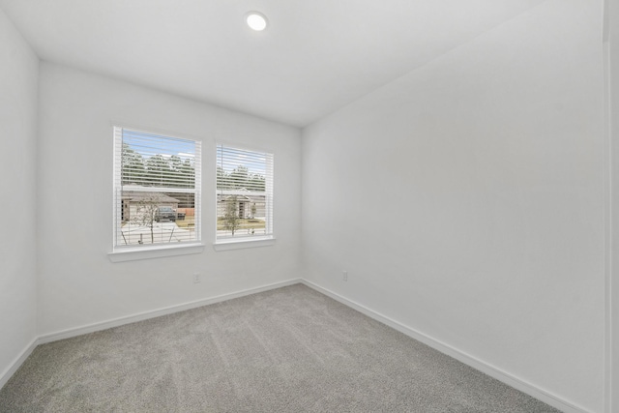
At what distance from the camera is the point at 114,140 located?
2551 mm

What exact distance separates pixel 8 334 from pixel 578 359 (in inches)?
151

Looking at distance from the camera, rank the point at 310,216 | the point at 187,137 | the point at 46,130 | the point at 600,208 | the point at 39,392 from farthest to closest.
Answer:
the point at 310,216, the point at 187,137, the point at 46,130, the point at 39,392, the point at 600,208

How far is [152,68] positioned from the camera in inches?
92.0

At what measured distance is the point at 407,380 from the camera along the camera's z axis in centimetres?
179

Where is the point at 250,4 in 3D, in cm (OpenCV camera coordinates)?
(-39, -133, 163)

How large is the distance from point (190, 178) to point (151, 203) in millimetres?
509

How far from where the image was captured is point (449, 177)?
6.87 feet

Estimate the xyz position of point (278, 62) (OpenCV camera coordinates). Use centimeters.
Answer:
(-29, -131, 224)

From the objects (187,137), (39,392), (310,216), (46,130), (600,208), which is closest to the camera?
(600,208)

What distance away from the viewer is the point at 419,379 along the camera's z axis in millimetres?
1799

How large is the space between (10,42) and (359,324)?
12.2ft

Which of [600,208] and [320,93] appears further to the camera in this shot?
[320,93]

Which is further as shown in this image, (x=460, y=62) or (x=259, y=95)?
(x=259, y=95)

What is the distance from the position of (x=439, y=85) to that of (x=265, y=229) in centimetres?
280

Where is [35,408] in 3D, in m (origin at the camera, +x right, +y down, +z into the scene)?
(-1.70, 1.25, 1.53)

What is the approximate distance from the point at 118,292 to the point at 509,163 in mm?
3687

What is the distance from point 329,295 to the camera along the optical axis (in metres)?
3.37

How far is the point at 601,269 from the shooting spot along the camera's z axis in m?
1.39

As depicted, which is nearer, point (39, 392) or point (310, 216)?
point (39, 392)

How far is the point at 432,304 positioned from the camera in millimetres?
2205

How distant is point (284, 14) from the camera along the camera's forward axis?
1.71m

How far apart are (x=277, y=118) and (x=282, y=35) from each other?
169 centimetres
